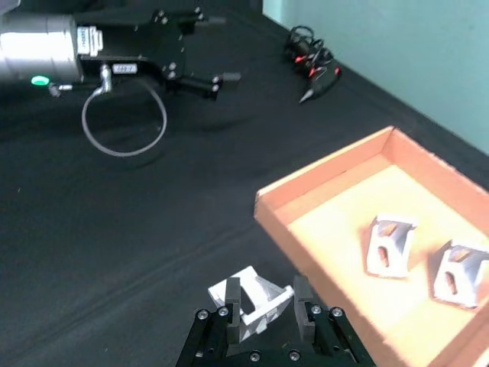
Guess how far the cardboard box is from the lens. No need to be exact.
about 0.32m

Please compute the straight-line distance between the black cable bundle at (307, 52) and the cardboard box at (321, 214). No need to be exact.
about 0.30m

